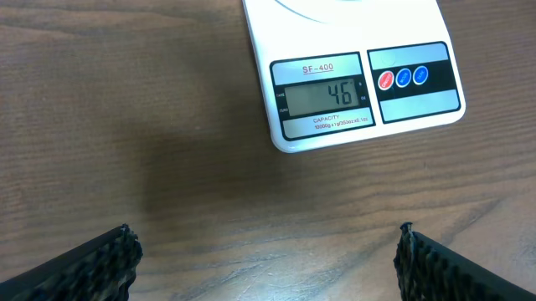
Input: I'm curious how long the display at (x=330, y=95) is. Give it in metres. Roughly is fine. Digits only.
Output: 0.05
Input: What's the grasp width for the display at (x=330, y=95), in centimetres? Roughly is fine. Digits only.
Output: 2
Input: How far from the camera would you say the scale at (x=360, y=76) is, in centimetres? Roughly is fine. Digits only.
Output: 19
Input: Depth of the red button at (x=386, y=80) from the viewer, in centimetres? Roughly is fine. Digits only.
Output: 20
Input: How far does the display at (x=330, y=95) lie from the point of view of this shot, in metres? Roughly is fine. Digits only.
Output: 0.19
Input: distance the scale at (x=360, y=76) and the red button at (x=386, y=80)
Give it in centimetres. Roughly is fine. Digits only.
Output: 2
